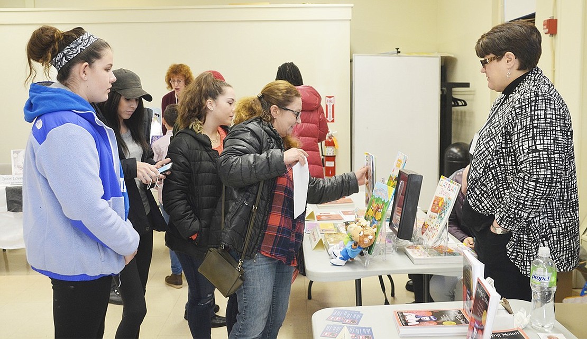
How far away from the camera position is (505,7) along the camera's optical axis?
185 inches

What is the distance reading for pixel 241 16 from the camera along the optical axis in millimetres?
5613

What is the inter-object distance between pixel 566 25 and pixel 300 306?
8.43ft

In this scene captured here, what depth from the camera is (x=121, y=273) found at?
2.12 meters

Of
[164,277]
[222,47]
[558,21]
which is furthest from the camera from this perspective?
[222,47]

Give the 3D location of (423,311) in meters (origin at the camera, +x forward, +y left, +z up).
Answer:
(1.75, -0.43, -0.47)

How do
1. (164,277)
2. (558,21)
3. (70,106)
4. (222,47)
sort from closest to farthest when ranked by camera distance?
1. (70,106)
2. (558,21)
3. (164,277)
4. (222,47)

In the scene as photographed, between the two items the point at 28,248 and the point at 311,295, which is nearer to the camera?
the point at 28,248

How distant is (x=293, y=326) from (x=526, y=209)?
1900 millimetres

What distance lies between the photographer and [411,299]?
12.2 feet

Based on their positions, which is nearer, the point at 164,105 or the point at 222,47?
the point at 164,105

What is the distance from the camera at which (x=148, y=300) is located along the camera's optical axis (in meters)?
3.82

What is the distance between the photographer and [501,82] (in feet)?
6.64

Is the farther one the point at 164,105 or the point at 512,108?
the point at 164,105

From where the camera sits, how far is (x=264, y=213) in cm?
211

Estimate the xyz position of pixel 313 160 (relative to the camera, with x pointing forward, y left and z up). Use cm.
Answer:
(395, -15, 7)

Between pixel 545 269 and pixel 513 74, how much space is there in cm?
75

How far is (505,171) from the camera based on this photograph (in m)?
1.93

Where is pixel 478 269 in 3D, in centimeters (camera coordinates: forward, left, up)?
(150, -53, -28)

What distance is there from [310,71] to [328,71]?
0.64 ft

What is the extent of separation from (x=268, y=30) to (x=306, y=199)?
142 inches

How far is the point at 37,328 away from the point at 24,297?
64cm

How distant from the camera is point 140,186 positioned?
2.49 metres
